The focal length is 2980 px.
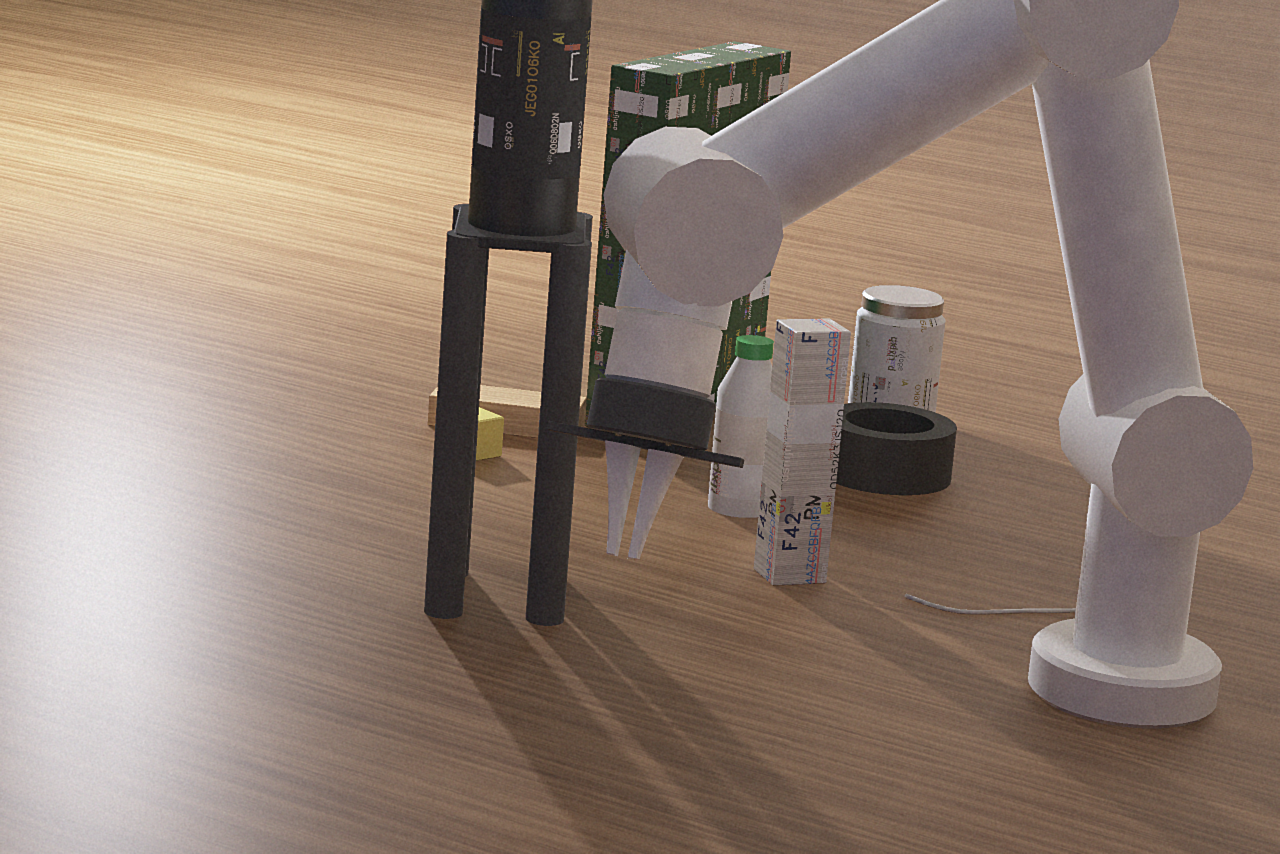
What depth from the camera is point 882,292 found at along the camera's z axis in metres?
2.666

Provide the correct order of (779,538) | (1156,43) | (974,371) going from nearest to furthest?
1. (1156,43)
2. (779,538)
3. (974,371)

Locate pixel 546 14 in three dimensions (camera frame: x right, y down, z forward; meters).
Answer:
(-0.063, -0.278, 2.012)

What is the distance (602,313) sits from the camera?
2.581m

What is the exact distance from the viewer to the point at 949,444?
2.504 metres

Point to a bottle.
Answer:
(742, 428)

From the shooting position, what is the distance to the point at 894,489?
248.5 cm

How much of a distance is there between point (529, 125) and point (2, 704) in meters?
0.522

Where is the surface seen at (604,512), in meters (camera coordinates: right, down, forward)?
(-0.028, 0.068, 2.380)

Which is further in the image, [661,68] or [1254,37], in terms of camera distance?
[1254,37]

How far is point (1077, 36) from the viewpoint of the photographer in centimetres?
187.1

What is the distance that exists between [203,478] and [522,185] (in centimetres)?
48.1

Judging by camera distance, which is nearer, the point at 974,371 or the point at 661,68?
the point at 661,68

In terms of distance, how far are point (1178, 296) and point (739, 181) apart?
301 millimetres

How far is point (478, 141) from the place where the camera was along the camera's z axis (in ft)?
6.742

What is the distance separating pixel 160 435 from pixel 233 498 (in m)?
0.176

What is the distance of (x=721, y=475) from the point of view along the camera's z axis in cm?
239.3

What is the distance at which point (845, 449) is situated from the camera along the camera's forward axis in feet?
8.175
